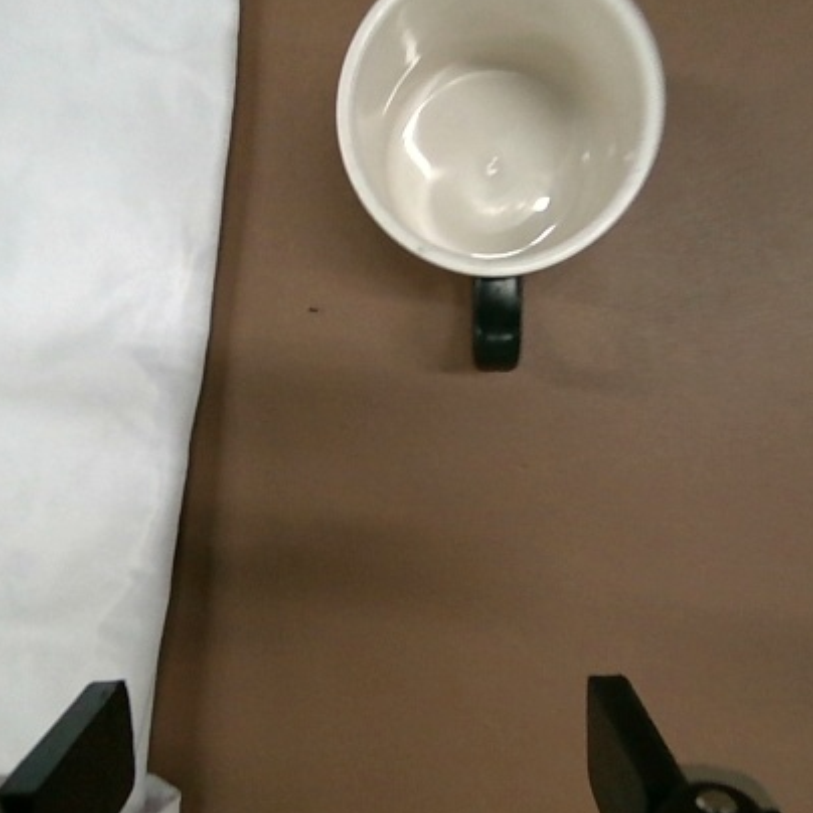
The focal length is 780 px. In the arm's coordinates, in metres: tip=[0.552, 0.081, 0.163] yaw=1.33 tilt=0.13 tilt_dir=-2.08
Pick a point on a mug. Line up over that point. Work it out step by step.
Mug: at (498, 145)
Spot straight below the gripper: (431, 523)
Error right in the image ≈ 0.028 m
Error up in the image ≈ 0.149 m
Image right, in the arm's axes = (cos(yaw), sin(yaw)) = (cos(1.33), sin(1.33)) = (0.238, 0.971)
Image up, in the arm's axes = (-sin(yaw), cos(yaw)) = (-0.971, 0.238)
Move = error right * image right + error up * image up = 0.028 * (0.238, 0.971) + 0.149 * (-0.971, 0.238) = (-0.138, 0.063) m
New position = tip + move = (0.552, 0.081) + (-0.138, 0.063) = (0.414, 0.144) m
Length of the move = sqrt((-0.138)^2 + 0.063^2) = 0.152 m
Lined up before moving (within 0.02 m)? 0.152 >= 0.02, so no
